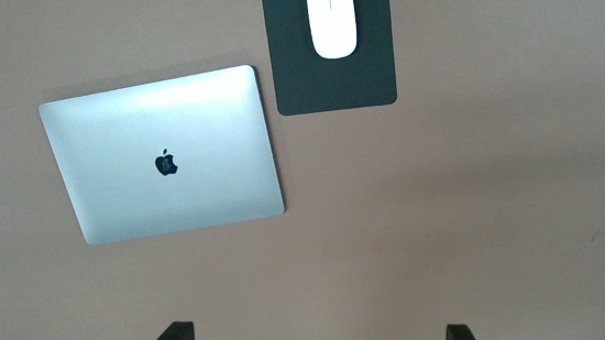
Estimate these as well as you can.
Question: With the gripper camera fixed, should the silver laptop at (171,155) be shifted right or left to centre it horizontally?
Answer: Right

Question: Does the silver laptop at (171,155) have a width above 44 centimetres? (yes/no)
Answer: No

